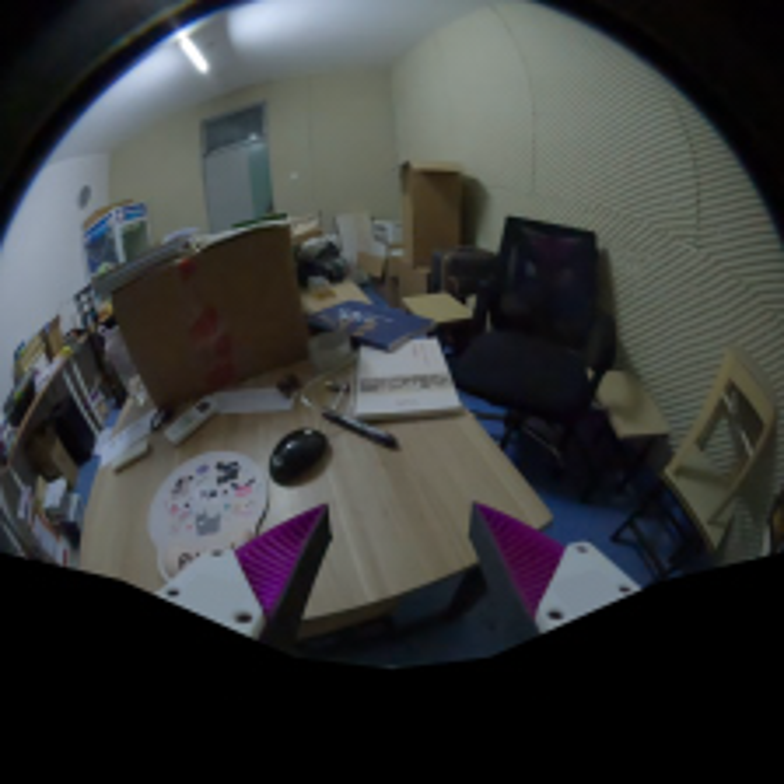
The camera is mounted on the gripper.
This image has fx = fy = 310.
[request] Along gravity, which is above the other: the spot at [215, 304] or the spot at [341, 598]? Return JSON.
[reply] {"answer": "spot at [215, 304]"}
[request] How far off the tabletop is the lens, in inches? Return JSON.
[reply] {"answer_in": 13.5}
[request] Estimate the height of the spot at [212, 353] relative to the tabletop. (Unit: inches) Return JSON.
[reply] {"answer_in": 3.4}
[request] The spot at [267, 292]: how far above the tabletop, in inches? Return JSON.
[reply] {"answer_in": 6.9}
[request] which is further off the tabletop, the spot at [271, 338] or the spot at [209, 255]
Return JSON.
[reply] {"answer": "spot at [209, 255]"}
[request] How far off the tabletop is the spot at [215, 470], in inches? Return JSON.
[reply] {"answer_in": 0.0}
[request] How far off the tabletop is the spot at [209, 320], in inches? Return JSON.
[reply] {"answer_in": 6.4}
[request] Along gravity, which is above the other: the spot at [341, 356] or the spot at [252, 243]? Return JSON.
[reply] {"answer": "spot at [252, 243]"}
